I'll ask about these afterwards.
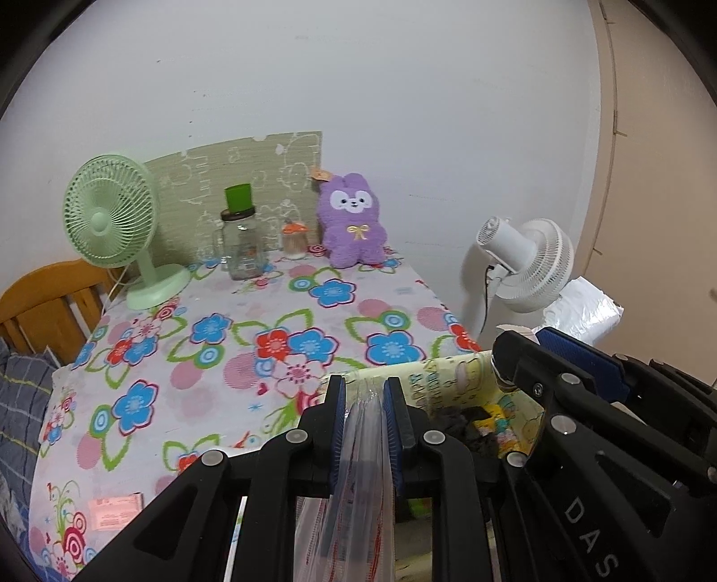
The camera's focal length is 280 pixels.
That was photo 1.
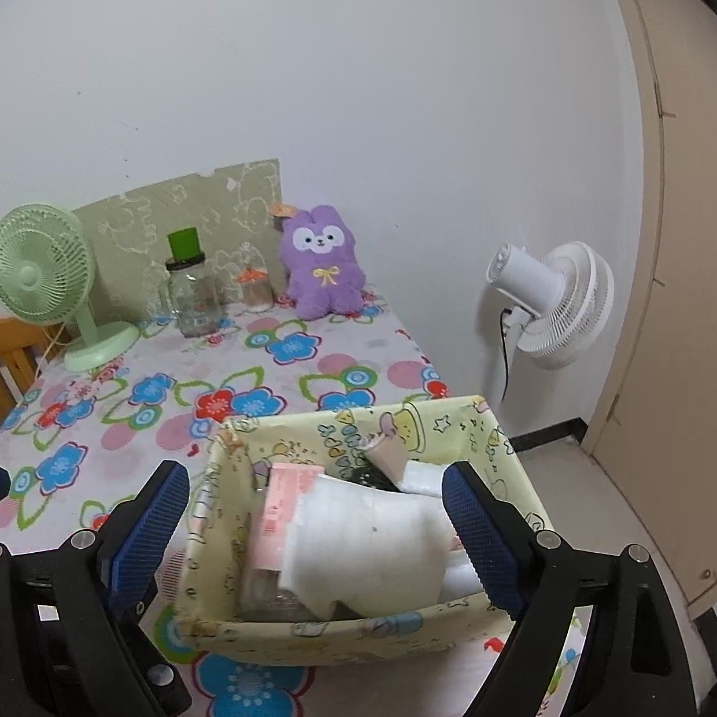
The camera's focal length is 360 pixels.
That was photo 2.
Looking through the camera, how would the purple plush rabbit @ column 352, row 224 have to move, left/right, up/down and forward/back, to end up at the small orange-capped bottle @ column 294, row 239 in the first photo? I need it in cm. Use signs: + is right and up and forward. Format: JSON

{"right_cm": -12.7, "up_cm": -2.3, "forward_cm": 2.7}

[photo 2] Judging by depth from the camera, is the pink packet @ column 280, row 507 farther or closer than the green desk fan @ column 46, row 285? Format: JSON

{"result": "closer"}

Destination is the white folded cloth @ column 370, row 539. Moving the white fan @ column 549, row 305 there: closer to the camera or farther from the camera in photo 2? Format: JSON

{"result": "closer"}

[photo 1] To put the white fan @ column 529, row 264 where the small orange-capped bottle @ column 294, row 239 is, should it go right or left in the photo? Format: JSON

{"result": "left"}

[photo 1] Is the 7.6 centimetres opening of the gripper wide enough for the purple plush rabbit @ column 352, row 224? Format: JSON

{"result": false}

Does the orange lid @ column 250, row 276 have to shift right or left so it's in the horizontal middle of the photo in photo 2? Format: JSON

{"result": "right"}

